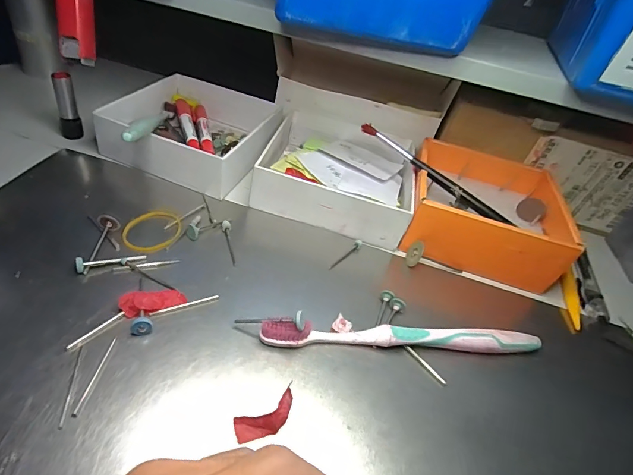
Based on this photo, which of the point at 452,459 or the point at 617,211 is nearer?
the point at 452,459

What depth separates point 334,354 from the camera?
0.770 feet

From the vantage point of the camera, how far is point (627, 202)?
15.49 inches

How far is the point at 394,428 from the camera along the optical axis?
0.211m

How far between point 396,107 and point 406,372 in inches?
10.65

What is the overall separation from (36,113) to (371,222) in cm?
43.4

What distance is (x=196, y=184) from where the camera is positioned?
329mm

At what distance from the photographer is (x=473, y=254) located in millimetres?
318

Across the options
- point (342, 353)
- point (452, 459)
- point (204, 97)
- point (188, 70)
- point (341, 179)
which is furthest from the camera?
point (188, 70)

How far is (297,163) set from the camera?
1.177 ft

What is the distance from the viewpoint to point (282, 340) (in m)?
0.224

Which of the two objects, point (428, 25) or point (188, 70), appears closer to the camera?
point (428, 25)

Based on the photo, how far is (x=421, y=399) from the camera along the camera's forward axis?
0.748ft

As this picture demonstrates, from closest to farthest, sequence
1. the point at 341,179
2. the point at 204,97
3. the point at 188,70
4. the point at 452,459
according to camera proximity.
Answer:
the point at 452,459 < the point at 341,179 < the point at 204,97 < the point at 188,70

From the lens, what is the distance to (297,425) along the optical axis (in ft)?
0.658

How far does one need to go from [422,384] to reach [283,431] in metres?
0.089

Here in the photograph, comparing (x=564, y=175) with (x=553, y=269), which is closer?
(x=553, y=269)

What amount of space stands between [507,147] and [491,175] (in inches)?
1.12

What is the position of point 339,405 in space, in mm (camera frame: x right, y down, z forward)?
(11, 92, 212)

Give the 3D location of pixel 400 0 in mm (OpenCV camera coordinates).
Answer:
(52, -152, 255)

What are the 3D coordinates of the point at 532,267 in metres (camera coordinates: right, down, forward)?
(0.160, 0.022, 0.308)

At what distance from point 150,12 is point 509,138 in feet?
1.482
